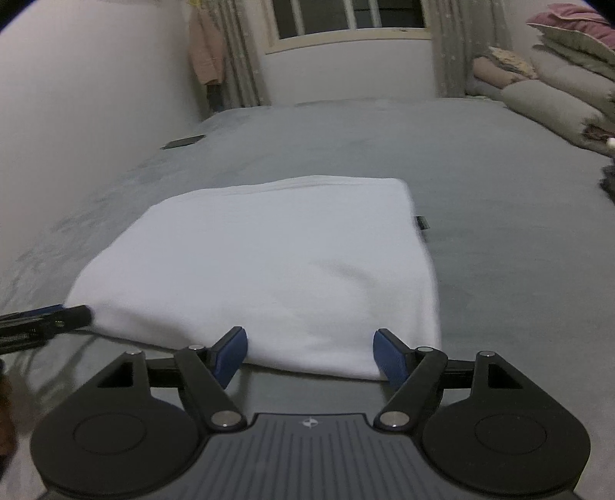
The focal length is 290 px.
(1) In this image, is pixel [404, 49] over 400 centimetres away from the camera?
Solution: No
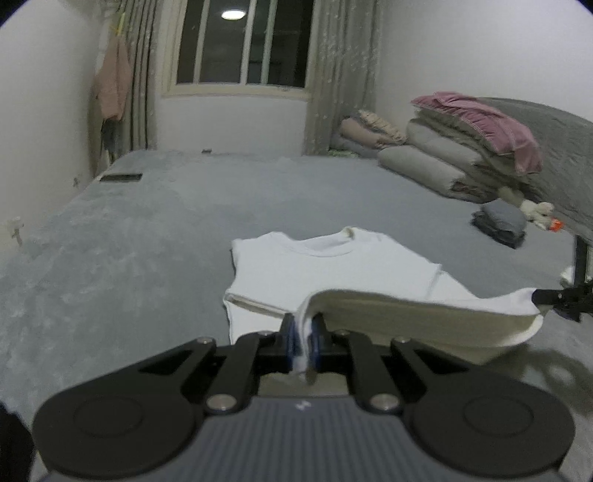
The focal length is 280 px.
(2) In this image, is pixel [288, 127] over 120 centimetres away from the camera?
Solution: Yes
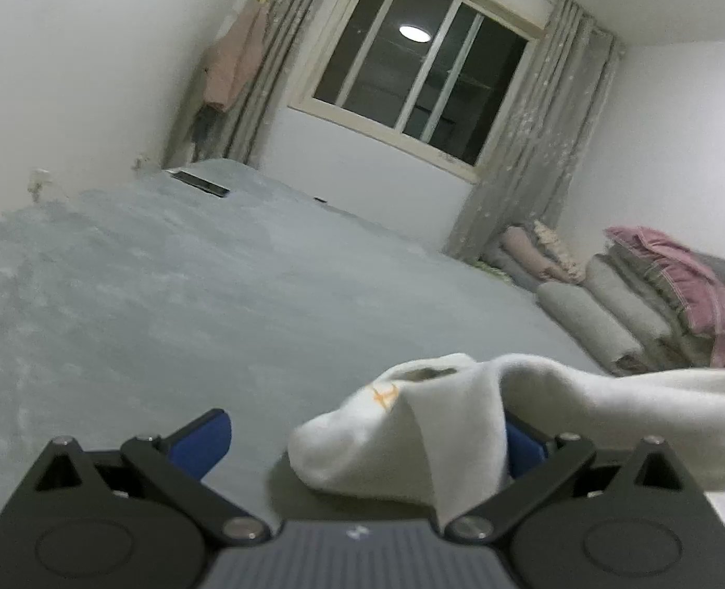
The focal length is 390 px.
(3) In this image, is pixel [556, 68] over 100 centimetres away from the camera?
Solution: Yes
